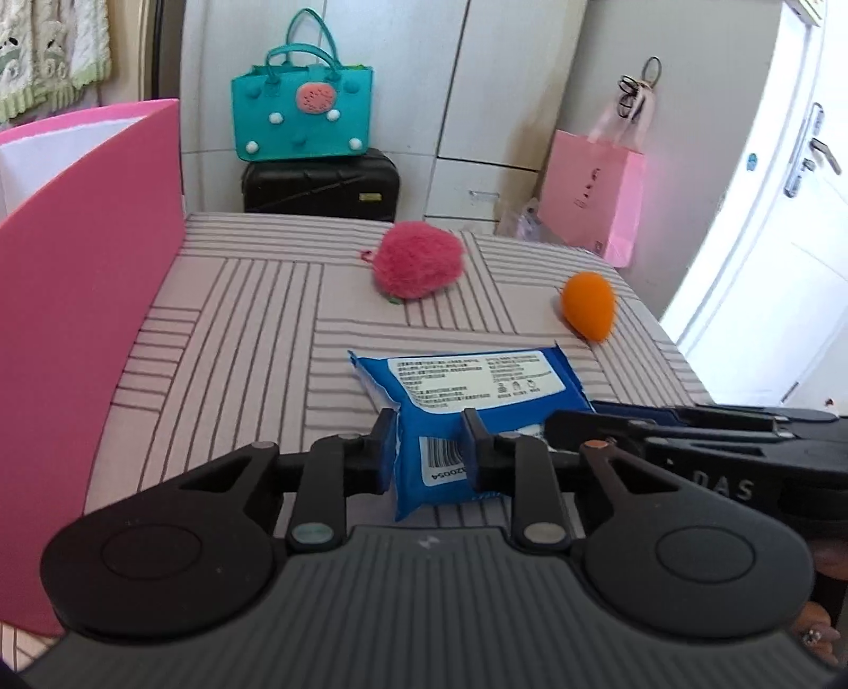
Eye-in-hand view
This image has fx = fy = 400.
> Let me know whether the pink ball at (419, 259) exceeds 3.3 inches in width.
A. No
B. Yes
A
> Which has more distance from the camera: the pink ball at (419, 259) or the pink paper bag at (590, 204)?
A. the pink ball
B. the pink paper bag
B
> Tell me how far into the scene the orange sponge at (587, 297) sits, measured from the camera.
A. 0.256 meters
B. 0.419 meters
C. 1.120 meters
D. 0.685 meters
A
